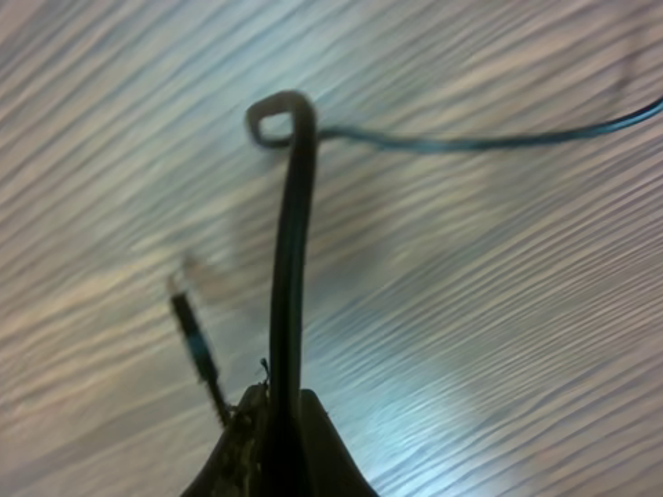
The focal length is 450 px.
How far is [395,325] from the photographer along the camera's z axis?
224 millimetres

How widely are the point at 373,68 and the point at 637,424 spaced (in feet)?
0.744

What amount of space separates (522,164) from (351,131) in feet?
0.265

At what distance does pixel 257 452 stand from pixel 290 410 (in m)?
0.020

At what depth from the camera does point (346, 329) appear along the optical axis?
0.730ft

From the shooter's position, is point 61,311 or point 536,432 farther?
point 536,432

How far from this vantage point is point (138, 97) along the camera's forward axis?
19.2cm

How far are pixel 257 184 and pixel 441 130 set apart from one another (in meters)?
0.087

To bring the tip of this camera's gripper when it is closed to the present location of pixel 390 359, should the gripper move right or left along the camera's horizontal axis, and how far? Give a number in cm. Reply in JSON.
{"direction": "right", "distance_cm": 3.8}

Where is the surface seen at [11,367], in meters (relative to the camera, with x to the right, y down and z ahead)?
(-0.161, 0.060, 0.211)

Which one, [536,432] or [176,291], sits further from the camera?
[536,432]

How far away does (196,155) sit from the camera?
0.199 meters

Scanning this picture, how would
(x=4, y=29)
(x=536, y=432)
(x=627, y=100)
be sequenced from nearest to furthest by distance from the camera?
(x=4, y=29), (x=627, y=100), (x=536, y=432)

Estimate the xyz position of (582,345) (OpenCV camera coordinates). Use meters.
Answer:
(0.125, 0.049, 0.235)

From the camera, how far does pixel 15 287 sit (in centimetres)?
20.3

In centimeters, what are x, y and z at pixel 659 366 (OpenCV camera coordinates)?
(16.6, 6.0, 24.1)

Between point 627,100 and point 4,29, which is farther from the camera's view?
point 627,100

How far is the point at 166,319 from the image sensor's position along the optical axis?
21.3 centimetres

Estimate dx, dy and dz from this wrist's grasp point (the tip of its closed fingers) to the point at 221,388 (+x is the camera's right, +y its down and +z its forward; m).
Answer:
(-0.047, 0.037, 0.128)

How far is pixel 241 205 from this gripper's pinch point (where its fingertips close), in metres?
0.128

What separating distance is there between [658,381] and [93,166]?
0.299m

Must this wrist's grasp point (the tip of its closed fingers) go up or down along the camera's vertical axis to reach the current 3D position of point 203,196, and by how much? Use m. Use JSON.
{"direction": "up", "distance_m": 0.058}

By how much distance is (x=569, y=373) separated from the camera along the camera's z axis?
9.36 inches

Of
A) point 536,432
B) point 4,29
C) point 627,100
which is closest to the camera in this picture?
point 4,29

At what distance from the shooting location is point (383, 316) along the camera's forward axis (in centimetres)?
22.3

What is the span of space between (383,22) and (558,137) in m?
0.095

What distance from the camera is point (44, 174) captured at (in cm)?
19.4
